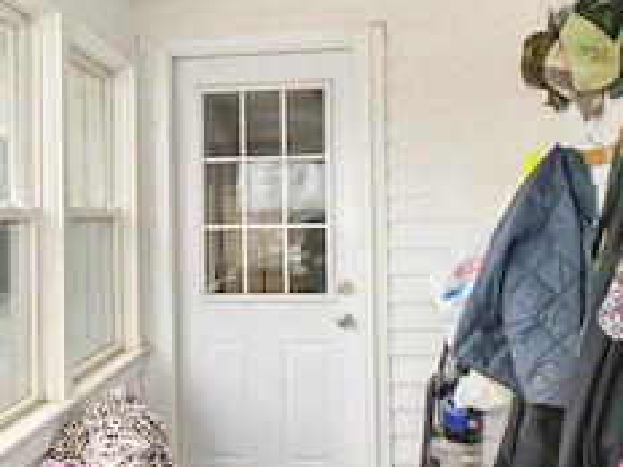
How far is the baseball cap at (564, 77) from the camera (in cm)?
227.9
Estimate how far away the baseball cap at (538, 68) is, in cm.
254.6
